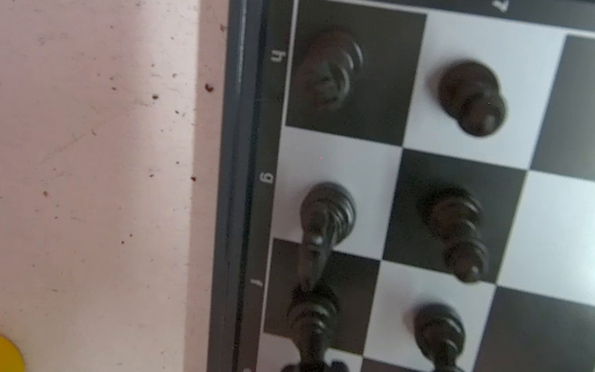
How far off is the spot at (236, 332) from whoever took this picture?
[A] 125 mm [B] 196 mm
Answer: A
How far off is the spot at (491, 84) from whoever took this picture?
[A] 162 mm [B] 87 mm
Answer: B
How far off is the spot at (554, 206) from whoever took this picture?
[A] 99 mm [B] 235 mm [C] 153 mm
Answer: A
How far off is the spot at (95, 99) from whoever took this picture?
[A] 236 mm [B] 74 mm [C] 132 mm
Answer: C
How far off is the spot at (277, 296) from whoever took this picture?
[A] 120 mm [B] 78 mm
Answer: A
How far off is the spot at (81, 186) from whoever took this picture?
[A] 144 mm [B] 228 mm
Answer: A
